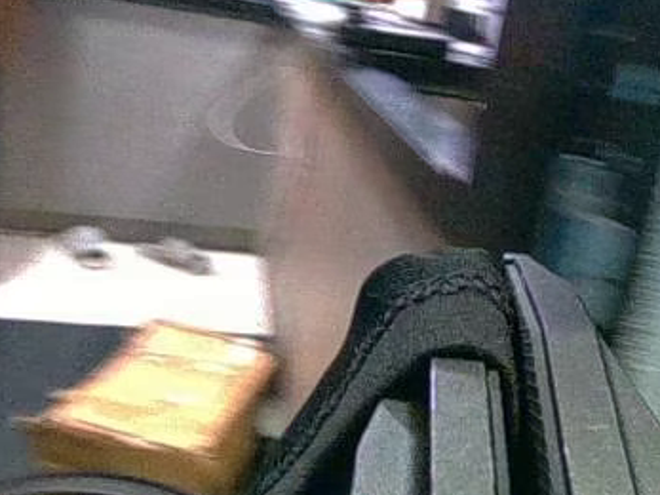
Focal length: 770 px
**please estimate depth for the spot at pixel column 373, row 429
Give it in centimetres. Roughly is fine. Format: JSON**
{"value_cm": 7}

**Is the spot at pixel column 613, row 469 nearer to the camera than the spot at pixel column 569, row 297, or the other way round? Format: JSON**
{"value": "spot at pixel column 613, row 469"}

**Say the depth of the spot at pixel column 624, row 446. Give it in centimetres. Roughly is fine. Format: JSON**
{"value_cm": 7}

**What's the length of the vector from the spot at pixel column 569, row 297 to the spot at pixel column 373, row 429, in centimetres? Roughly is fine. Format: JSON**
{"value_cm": 3}

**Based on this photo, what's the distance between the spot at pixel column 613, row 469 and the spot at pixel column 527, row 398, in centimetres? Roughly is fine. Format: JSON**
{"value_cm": 1}

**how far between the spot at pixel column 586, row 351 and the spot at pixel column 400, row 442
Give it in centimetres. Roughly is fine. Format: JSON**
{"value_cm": 2}

